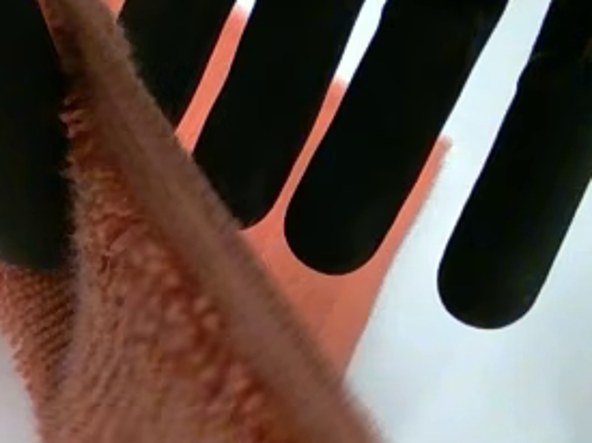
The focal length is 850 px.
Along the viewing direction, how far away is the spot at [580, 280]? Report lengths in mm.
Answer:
396 mm
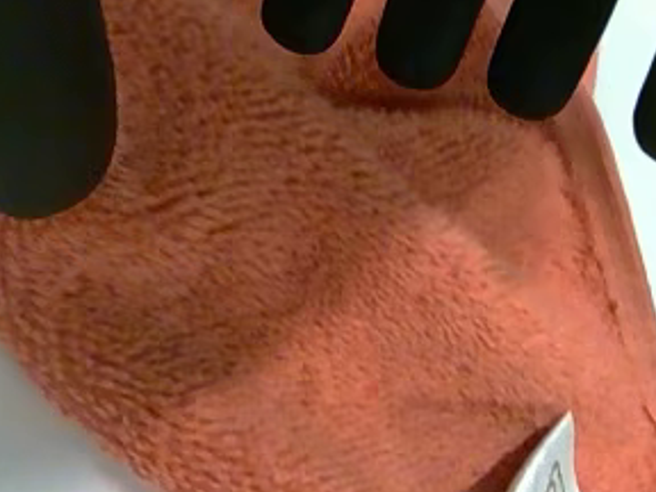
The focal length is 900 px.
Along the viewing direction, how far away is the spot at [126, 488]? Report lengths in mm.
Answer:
135 mm
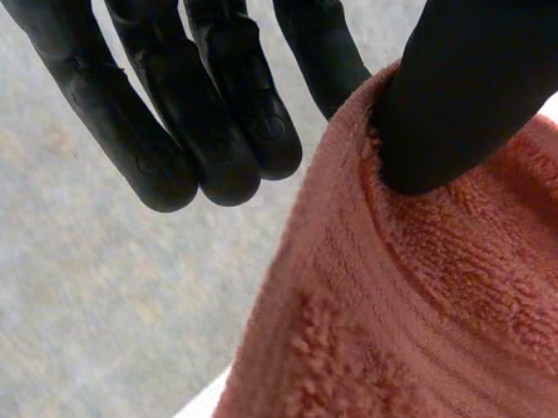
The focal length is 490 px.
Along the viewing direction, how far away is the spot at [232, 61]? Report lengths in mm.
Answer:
133 mm
